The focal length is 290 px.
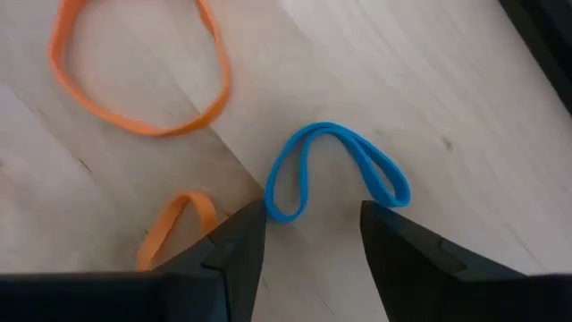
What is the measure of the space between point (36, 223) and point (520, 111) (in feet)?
0.615

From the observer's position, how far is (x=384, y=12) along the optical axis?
0.103 meters

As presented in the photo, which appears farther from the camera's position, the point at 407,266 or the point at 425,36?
the point at 425,36

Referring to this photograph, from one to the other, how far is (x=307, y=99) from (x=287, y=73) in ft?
0.038

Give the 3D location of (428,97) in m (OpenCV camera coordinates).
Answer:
(0.053, -0.024, 0.107)

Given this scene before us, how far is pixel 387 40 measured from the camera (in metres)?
0.104

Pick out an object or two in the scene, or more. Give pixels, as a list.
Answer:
- folded blue band (361, 156)

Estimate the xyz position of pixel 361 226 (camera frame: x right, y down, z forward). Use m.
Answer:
(0.027, 0.023, 0.105)

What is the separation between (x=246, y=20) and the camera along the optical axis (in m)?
0.101

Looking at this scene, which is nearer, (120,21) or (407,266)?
(407,266)

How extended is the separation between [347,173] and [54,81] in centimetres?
11.1

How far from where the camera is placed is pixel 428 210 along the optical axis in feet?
0.367

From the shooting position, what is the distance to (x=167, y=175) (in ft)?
0.349

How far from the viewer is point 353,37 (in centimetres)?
10.4

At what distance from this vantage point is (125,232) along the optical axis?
10.8 centimetres

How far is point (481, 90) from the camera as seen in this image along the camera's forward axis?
10.7cm

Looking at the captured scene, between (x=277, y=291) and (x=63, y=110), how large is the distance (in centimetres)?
10.4
